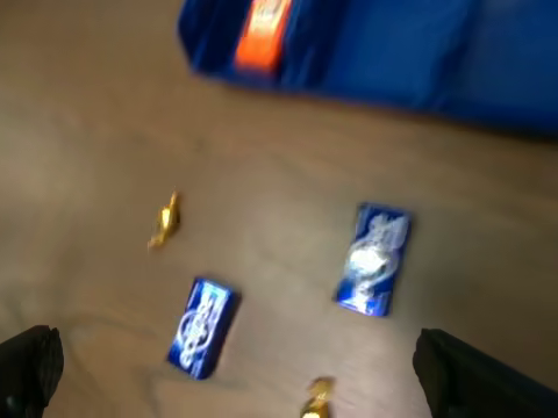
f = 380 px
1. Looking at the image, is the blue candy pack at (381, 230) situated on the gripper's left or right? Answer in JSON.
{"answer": "right"}
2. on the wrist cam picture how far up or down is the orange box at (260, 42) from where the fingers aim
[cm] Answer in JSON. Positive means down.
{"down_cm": -5.0}
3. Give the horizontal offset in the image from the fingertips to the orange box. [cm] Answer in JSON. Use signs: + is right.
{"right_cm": 1.0}
